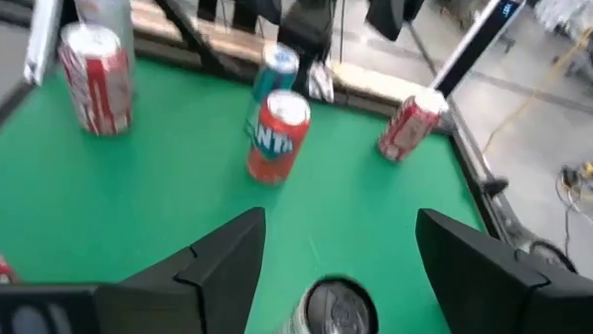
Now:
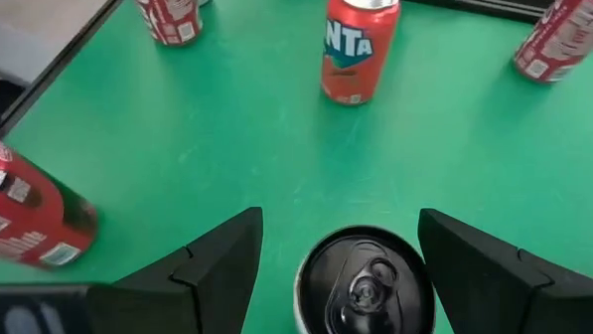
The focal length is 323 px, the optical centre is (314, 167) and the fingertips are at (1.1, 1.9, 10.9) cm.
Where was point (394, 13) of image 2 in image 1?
[307, 124]
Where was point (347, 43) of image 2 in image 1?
[275, 143]
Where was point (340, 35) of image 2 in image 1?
[270, 138]
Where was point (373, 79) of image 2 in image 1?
[290, 165]
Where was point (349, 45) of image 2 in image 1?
[277, 144]
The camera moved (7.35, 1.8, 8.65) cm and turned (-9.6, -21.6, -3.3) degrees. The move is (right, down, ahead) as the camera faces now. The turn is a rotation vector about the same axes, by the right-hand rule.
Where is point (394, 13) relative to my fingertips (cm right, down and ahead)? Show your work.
In image 1: (307, 124)
Lens distortion: small
Without the rotation = (307, 124) rotated by (9.6, 21.6, 3.3) degrees = (441, 65)
Shift in y = 65 - 13 = 52 px
Pixels from centre = 65 - 167 = -102 px
Depth = (focal length × move down - pixels from centre × move ahead) / shift = (323 × 1.8 - (-102) × 8.65) / 52 = (581.4 - (-882.3)) / 52 = 1463.7 / 52 = 28.1 cm
Right of the camera ≈ 7.1 cm
Down from the camera ≈ -13.6 cm
Offset = (right, down, depth) - fingertips = (7.1, -13.6, 28.1) - (1.1, 1.9, 10.9) = (6.0, -15.5, 17.2) cm
Would the fingertips close on that exact spot? no
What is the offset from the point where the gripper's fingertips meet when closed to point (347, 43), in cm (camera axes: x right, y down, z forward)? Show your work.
In image 1: (275, 143)
Lens distortion: small
Without the rotation = (275, 143) rotated by (9.6, 21.6, 3.3) degrees = (403, 87)
Shift in x = 403 - 347 = 56 px
Pixels from centre = 403 - 314 = 89 px
Depth = (focal length × move right - pixels from centre × move ahead) / shift = (323 × 7.35 - 89 × 8.65) / 56 = (2374.05 - 769.85) / 56 = 1604.2 / 56 = 28.6 cm
Right of the camera = (x - centre x) × depth / focal length = (347 - 314) × 28.6 / 323 = 2.9 cm
Down from the camera = (y - centre y) × depth / focal length = (43 - 167) × 28.6 / 323 = -11.0 cm
Offset = (right, down, depth) - fingertips = (2.9, -11.0, 28.6) - (1.1, 1.9, 10.9) = (1.8, -12.9, 17.7) cm
Would the fingertips close on that exact spot? no
